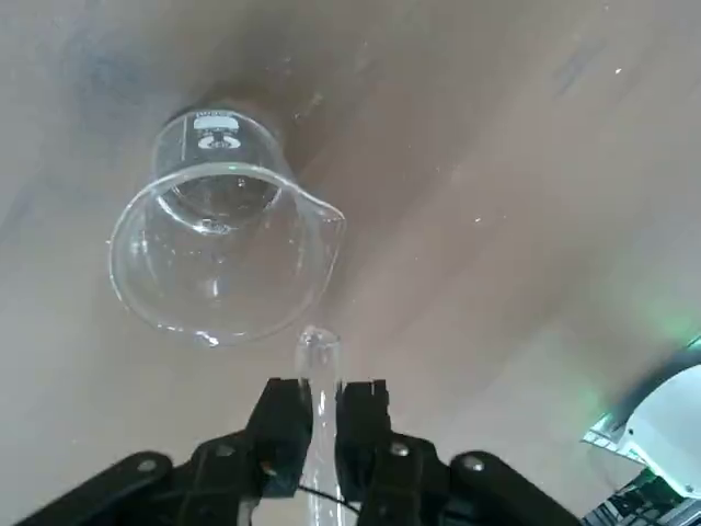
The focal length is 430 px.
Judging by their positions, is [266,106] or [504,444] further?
[504,444]

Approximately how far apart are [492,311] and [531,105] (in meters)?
0.169

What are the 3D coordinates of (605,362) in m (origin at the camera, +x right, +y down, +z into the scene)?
(0.278, 0.105, 0.465)

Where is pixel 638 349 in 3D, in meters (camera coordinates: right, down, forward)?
(0.318, 0.091, 0.470)

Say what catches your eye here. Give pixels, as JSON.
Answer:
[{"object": "clear test tube", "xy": [319, 362]}, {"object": "glass beaker", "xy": [225, 252]}]

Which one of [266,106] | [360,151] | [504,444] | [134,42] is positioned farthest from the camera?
[504,444]

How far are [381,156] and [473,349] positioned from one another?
0.211 m

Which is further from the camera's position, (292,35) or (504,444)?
(504,444)

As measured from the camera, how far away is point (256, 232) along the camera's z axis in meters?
0.255

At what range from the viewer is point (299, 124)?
22.8 cm

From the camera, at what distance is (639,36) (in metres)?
0.258

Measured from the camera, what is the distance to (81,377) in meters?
0.275

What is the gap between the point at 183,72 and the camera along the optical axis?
0.652ft

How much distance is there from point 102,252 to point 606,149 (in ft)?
1.100

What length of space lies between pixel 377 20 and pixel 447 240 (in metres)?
0.149

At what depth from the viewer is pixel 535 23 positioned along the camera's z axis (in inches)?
9.25

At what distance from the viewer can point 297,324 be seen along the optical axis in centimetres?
30.4

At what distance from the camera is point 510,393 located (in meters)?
0.441
